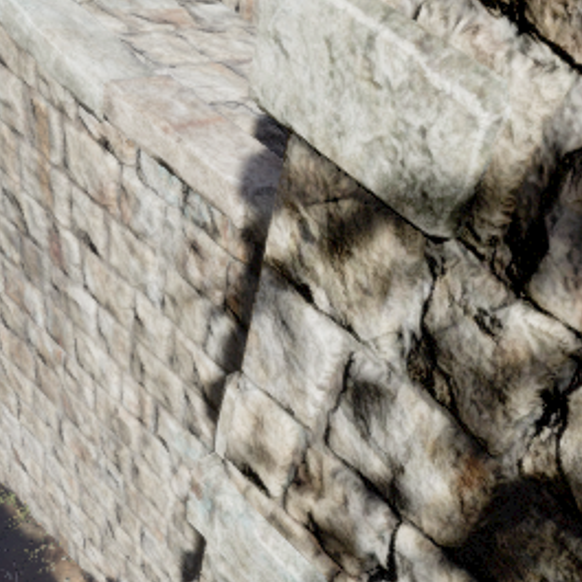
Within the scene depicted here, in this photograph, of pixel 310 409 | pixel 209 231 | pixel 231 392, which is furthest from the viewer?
pixel 209 231

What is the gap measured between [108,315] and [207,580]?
2931 mm

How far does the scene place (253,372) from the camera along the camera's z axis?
2254mm

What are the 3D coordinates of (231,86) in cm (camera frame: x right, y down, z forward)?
(-45, -169, 684)

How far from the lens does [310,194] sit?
1846mm

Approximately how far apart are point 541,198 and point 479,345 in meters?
0.37

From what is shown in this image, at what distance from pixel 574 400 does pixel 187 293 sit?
3.52 metres

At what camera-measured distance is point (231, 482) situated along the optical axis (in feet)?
8.43

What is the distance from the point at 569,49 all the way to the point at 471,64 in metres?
0.19

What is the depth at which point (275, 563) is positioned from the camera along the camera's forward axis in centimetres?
244

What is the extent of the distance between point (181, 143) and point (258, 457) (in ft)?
7.71

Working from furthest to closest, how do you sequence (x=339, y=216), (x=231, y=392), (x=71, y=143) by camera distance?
1. (x=71, y=143)
2. (x=231, y=392)
3. (x=339, y=216)

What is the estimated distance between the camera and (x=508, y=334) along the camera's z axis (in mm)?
1521

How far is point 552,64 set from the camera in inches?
51.7

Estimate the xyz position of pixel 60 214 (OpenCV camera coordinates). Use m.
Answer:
(-1.58, -0.47, 5.56)

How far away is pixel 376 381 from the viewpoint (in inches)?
73.4

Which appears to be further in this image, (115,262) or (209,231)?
(115,262)

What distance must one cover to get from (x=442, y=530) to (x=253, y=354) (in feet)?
2.61

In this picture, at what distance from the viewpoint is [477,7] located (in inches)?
54.9

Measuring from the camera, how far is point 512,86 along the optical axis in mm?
1379

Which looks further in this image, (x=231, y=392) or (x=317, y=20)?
(x=231, y=392)

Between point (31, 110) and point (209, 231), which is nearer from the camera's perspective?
point (209, 231)

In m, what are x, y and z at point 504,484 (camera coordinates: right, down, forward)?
(0.53, 0.48, 1.64)
